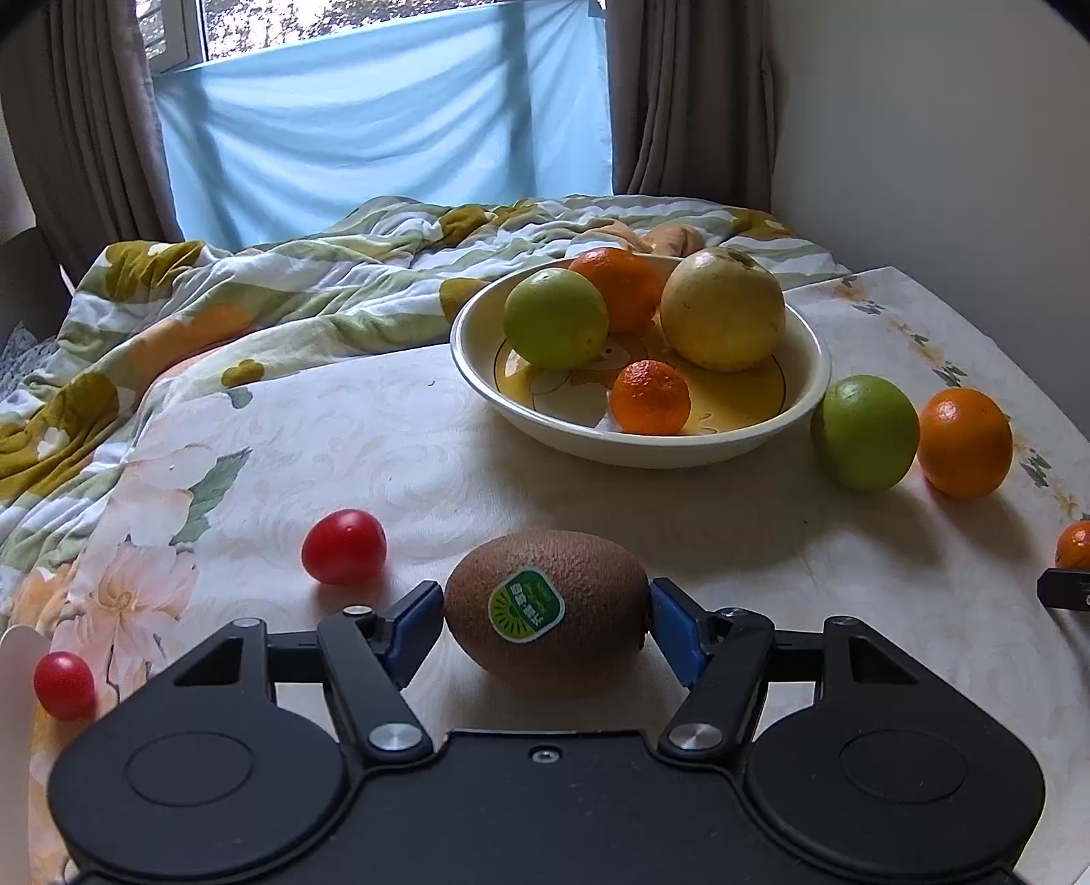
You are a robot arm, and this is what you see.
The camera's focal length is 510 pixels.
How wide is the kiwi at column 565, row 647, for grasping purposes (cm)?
~5.4 centimeters
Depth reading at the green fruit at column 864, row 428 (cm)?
~18.3 centimeters
